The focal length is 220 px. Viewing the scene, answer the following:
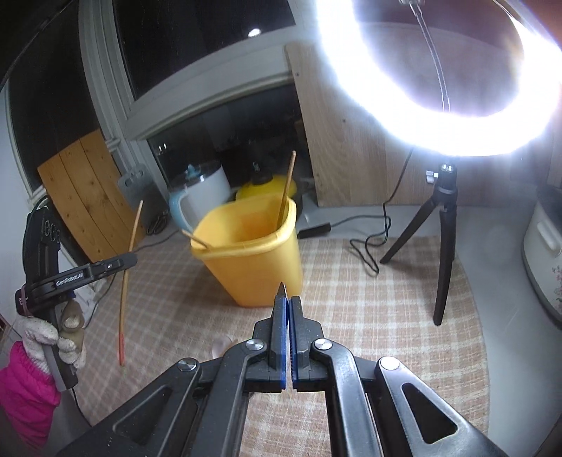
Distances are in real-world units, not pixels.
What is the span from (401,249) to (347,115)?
0.976 feet

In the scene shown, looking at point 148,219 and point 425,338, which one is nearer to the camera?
point 425,338

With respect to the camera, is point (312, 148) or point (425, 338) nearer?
point (425, 338)

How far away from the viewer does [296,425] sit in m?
0.191

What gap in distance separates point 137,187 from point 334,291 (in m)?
0.755

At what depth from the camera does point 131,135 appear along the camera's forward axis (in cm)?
56.7

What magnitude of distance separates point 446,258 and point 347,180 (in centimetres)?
31.7

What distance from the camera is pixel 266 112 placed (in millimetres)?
520

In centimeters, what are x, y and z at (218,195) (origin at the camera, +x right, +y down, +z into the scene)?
(-17.1, -12.7, 54.3)

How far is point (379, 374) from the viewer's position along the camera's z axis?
0.060 m

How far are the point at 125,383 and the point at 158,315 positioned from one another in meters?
0.169

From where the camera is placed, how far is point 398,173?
0.426 metres

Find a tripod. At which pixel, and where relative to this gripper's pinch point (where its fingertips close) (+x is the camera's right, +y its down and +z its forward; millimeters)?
(443, 246), offset (195, -34, 83)

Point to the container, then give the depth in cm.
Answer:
(253, 260), 26.0 cm

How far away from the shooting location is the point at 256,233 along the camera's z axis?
358 millimetres

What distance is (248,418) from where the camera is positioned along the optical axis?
20.7 centimetres

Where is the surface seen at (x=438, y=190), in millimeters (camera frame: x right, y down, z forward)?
(179, -63, 197)

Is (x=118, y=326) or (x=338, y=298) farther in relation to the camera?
(x=118, y=326)

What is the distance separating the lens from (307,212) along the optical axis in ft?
1.745
